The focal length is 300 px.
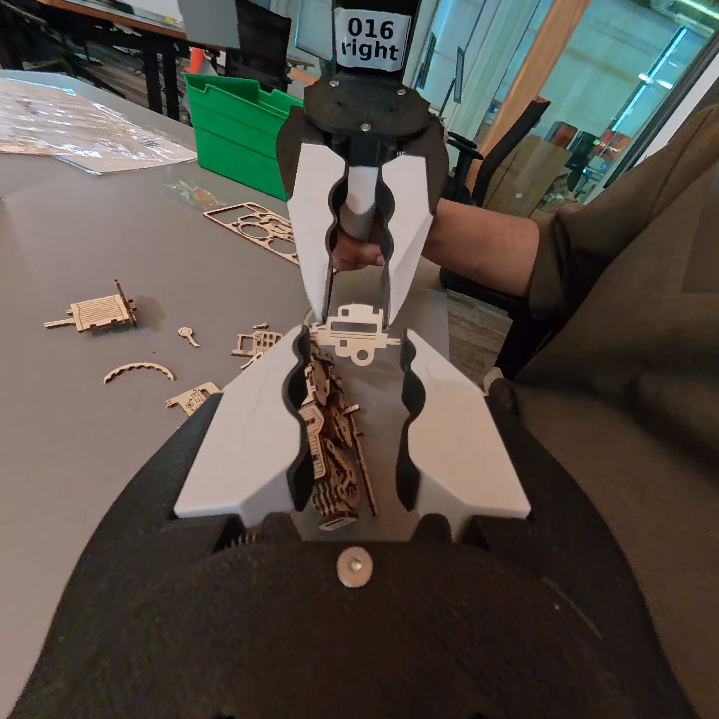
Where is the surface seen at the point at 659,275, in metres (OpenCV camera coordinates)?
(0.219, -0.061, 0.221)

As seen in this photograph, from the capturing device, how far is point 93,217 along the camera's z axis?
289 mm

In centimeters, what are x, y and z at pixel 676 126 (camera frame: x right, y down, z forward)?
(57.1, -41.7, 54.6)

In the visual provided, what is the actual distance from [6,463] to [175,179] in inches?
15.32

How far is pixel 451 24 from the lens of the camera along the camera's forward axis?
4459 mm

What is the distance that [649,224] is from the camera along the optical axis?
0.819ft

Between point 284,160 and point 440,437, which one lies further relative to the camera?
point 284,160

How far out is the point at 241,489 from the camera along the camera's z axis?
66 mm

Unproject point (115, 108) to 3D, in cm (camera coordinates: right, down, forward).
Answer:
(-40.7, -41.8, 51.2)

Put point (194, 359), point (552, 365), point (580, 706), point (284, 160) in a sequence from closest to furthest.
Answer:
point (580, 706)
point (284, 160)
point (194, 359)
point (552, 365)

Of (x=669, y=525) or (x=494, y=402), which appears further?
(x=669, y=525)

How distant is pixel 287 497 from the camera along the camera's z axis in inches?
2.70

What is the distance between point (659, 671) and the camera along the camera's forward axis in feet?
0.140

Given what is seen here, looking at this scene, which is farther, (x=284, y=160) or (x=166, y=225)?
(x=166, y=225)

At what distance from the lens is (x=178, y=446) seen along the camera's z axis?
76 mm

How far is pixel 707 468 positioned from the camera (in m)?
0.163

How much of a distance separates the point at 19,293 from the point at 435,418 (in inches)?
11.16

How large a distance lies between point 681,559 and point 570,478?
0.511ft

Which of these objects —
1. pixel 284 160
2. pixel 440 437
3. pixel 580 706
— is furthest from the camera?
pixel 284 160

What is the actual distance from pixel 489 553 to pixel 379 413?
0.585 ft

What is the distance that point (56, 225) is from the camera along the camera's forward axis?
0.265 metres

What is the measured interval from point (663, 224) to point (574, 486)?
0.283m

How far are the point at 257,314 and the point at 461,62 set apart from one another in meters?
2.961
